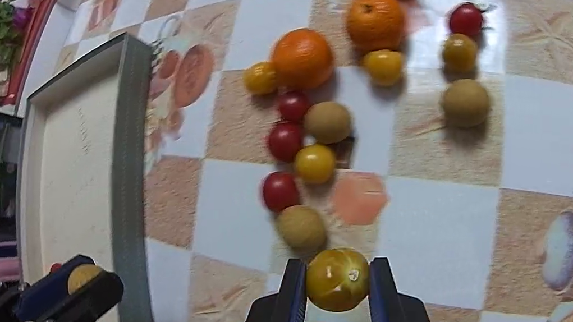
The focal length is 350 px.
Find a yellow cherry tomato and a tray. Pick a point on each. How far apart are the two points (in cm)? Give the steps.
Yellow cherry tomato: at (314, 161), depth: about 18.5 cm
Tray: at (80, 187), depth: about 26.8 cm
Offset across the image: about 23.7 cm
Depth offset = 26.8 - 18.5 = 8.3 cm
Straight-line distance = sqrt(offset across the image^2 + depth offset^2) = sqrt(23.7^2 + 8.3^2) = 25.1 cm
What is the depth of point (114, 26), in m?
0.30
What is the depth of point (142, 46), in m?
0.25
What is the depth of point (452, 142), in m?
0.18
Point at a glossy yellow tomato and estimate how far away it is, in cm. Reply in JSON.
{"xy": [461, 50], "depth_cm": 16.7}
